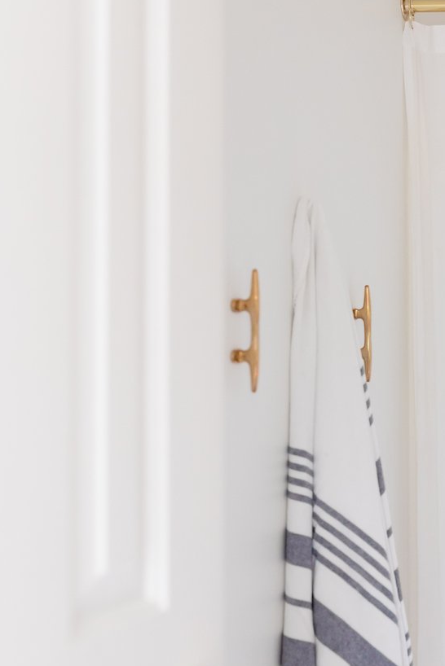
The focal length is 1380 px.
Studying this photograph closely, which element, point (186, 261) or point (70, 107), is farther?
point (186, 261)

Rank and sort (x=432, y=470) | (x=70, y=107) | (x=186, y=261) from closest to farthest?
1. (x=70, y=107)
2. (x=186, y=261)
3. (x=432, y=470)

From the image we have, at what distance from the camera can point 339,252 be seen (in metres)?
2.22

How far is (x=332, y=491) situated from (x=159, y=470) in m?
0.97

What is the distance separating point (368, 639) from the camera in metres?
1.92

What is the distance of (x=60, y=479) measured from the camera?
848mm

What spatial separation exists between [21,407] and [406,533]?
1.94 metres

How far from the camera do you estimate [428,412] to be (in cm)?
259

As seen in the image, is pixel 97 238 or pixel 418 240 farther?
pixel 418 240

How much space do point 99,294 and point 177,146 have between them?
0.17 metres

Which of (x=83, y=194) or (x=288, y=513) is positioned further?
(x=288, y=513)

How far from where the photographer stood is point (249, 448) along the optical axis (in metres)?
1.76

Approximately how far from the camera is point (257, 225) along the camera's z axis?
1805mm

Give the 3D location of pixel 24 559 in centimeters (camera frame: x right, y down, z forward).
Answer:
(-12, 13, 80)

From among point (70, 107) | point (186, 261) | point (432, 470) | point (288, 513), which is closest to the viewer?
point (70, 107)

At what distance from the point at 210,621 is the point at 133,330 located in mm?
263

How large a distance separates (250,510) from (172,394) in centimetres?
78

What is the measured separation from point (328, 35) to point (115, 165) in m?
1.28

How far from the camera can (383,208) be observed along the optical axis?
8.27 ft

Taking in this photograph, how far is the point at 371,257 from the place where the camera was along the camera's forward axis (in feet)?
7.96

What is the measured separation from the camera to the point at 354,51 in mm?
2313

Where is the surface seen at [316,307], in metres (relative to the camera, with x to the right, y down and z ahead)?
(0.13, -0.04, 1.96)

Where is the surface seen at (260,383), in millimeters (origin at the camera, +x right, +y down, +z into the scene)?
(50, 66, 1815)
